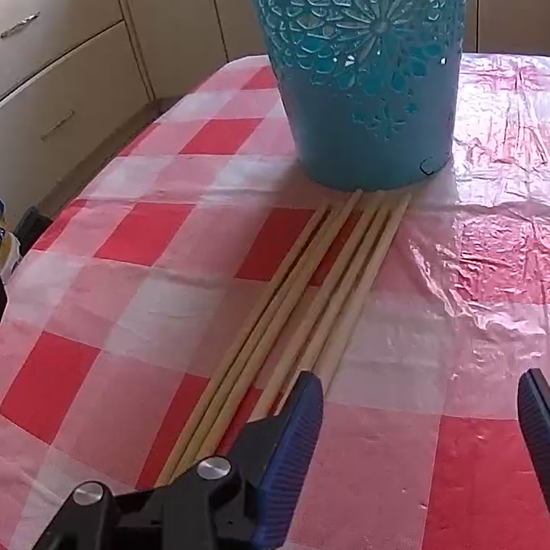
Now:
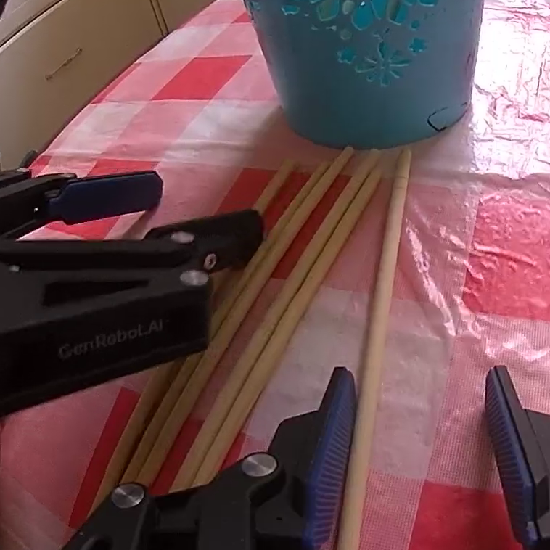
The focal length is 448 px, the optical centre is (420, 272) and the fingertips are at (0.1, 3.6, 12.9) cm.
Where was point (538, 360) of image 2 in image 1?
[517, 328]
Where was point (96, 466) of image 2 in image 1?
[166, 432]
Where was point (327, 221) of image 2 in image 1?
[349, 244]
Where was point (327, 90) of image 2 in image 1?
[343, 144]
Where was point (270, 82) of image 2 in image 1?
[290, 139]
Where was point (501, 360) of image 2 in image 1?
[491, 331]
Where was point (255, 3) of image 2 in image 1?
[286, 75]
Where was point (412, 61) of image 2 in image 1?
[408, 120]
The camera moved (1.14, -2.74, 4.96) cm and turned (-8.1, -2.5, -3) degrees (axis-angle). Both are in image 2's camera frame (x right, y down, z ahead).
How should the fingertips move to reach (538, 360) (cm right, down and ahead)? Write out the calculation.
Same point in image 1: (517, 328)
Lens distortion: small
With the camera's turn undone = (517, 328) rotated by (8.1, 2.5, 3) degrees = (535, 270)
Disparity in y = 270 - 360 = -90 px
Pixels from centre = 270 - 272 = -2 px
Depth = (focal length · move down - pixels from centre · move ahead) / disparity = (448 · (-2.74) - (-2) · 4.96) / (-90) = (-1227.52 - (-9.92)) / (-90) = -1217.6 / (-90) = 13.5 cm
Right of the camera ≈ 3.7 cm
Down from the camera ≈ 2.8 cm
Offset = (right, down, depth) - fingertips = (3.7, 2.8, 13.5) - (0.1, 3.6, 12.9) = (3.6, -0.8, 0.6) cm
Between the fingers? maybe
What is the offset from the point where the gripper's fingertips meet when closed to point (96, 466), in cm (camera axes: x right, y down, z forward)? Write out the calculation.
Same point in image 1: (166, 432)
Lens distortion: too large to triangulate
Depth by eye ≈ 11.2 cm
Right of the camera ≈ -11.1 cm
Down from the camera ≈ 6.6 cm
Offset = (right, down, depth) - fingertips = (-11.1, 6.6, 11.2) - (0.1, 3.6, 12.9) = (-11.2, 3.0, -1.7) cm
Between the fingers? no
